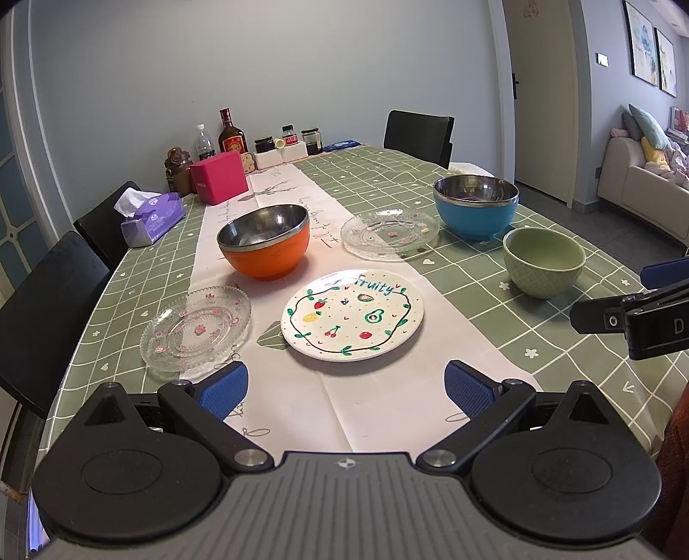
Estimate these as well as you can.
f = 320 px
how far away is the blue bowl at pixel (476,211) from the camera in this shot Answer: It's roughly 382 millimeters from the lens.
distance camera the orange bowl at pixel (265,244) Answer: I'd say 367 millimeters.
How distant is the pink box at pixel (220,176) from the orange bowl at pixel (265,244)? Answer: Around 527 millimeters, point to point.
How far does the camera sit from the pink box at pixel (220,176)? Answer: About 770 millimeters from the camera.
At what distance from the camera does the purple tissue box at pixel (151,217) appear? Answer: The camera is 637 millimeters from the purple tissue box at pixel (151,217).
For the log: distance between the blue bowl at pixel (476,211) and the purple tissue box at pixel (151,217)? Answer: Roughly 673 millimeters.
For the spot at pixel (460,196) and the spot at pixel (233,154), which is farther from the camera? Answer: The spot at pixel (233,154) is the more distant one.
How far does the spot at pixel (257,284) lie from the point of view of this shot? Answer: Maybe 422 millimeters.
